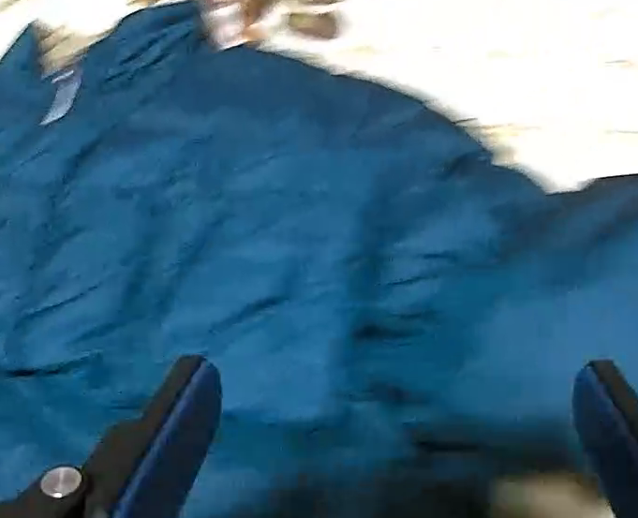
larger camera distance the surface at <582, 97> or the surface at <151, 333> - the surface at <582, 97>
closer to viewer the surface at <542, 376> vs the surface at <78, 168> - the surface at <542, 376>
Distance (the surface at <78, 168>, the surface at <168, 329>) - 0.11 m
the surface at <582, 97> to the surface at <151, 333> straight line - 0.33 m
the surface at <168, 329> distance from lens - 0.25 m
